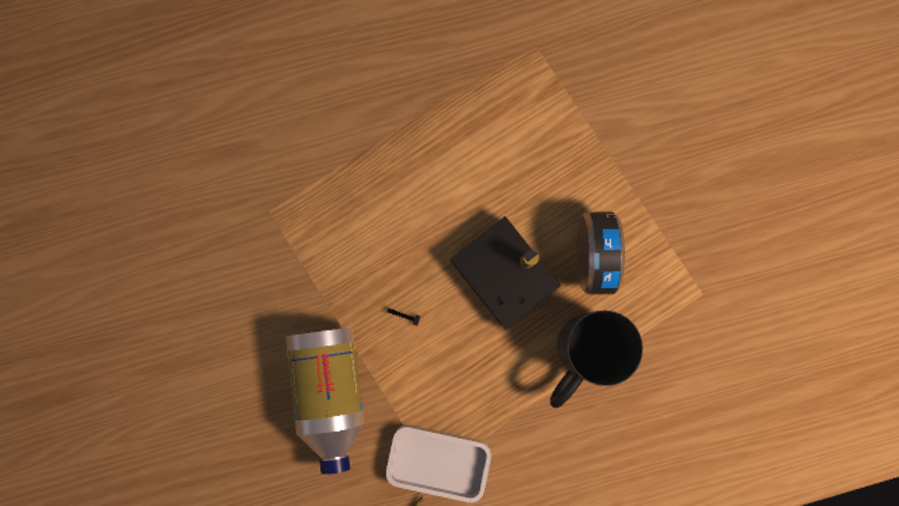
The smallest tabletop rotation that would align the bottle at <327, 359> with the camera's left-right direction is 82°.
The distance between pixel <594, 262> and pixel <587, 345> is 0.115 metres.
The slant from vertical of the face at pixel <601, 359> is 90°.
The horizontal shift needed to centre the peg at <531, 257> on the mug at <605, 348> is 0.112 metres.
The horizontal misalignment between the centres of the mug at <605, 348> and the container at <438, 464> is 0.202 metres.
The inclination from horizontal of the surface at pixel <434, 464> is 0°.
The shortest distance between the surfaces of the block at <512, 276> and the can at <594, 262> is 0.022 metres.
